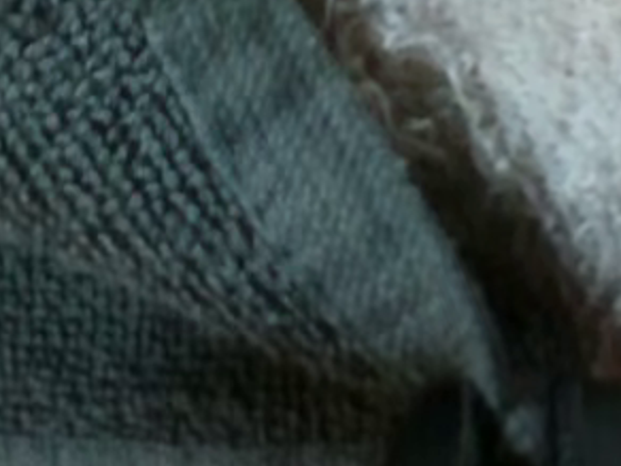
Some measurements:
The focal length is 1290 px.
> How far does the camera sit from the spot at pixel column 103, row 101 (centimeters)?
The spot at pixel column 103, row 101 sits about 13.8 cm away.
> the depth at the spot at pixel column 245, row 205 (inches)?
It's 5.3 in away.
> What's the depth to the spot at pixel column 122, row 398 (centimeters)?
Close to 14.2 cm.
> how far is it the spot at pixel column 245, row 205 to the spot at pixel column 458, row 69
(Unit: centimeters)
Approximately 2.6 cm.
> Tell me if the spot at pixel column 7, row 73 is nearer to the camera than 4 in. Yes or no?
no
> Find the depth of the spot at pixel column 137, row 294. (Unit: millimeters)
The depth is 142 mm.
